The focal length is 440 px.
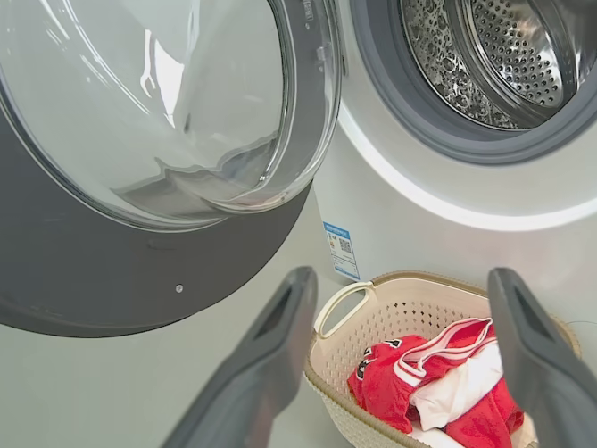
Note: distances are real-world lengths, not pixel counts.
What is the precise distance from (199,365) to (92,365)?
202mm

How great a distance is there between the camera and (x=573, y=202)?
42.8 cm

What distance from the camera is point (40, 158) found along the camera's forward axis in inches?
12.54

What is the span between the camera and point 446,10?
2.221 ft

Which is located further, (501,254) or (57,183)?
(501,254)

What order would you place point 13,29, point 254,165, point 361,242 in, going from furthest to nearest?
point 361,242, point 254,165, point 13,29

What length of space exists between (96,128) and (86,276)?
102 mm

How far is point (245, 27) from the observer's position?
406 mm

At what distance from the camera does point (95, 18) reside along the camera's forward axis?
327 millimetres

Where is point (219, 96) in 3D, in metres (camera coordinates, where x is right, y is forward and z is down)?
(-0.062, 0.394, -0.103)

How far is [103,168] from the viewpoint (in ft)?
1.123

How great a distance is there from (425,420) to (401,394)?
0.038 m

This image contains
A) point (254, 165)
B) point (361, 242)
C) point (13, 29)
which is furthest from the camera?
point (361, 242)

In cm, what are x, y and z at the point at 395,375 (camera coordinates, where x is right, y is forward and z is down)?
(10.4, 45.7, 16.6)

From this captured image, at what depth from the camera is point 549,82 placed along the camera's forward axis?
60.6 centimetres

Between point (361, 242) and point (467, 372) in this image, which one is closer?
point (467, 372)

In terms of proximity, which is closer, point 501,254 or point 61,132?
point 61,132

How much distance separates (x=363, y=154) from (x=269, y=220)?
0.541 ft

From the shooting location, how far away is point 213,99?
391 millimetres

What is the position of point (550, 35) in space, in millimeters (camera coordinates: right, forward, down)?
(367, 620, -282)

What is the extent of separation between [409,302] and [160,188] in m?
0.364

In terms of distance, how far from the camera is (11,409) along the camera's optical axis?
758 mm

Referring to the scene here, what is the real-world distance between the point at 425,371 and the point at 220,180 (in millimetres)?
285
